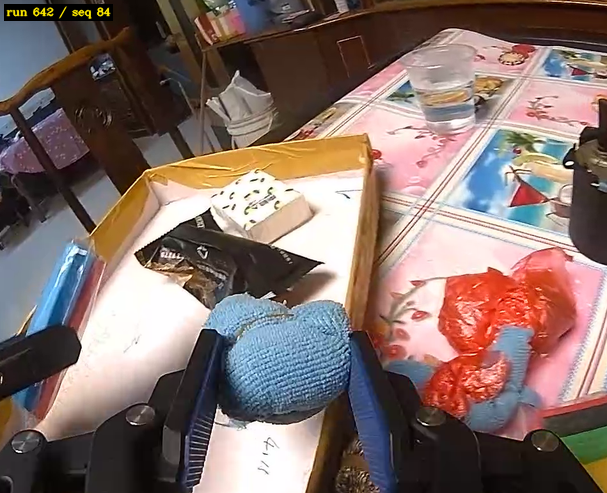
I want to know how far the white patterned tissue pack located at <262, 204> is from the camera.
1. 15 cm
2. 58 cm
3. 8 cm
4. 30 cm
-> 4
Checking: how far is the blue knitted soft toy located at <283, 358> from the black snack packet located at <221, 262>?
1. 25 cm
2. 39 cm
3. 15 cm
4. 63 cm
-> 3
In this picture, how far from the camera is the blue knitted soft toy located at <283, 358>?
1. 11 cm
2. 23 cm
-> 1
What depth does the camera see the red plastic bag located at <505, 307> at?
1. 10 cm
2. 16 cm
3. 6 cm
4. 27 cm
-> 2
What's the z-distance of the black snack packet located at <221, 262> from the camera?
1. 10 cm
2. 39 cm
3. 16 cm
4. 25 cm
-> 4
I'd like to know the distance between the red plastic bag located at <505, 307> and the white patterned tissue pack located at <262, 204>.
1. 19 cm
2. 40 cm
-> 1
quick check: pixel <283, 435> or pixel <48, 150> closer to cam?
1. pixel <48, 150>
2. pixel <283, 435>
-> 2
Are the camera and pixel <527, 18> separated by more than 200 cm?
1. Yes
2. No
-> 2
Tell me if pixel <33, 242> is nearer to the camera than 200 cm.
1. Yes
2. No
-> 2
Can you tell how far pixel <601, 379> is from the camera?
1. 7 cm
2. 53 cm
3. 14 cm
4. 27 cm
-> 3
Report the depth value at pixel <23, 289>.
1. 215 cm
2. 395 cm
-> 1
